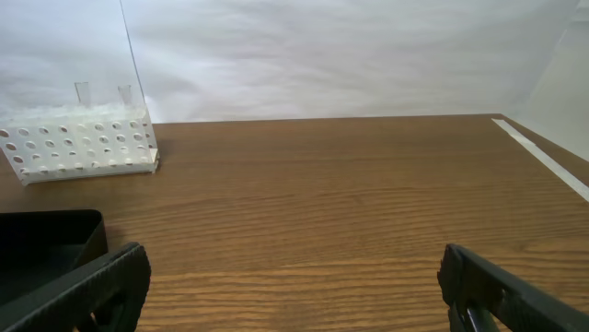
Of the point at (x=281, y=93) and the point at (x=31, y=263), the point at (x=31, y=263) is lower.
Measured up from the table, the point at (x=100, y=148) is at 0.044 meters.
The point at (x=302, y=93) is 0.055 meters above the table.
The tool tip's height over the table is 0.175 meters.
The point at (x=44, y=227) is 0.029 meters above the table.
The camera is 0.252 meters above the table.
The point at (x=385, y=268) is 0.000 meters above the table.
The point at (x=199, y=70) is 0.103 meters above the table.
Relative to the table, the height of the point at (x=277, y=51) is 0.136 meters.
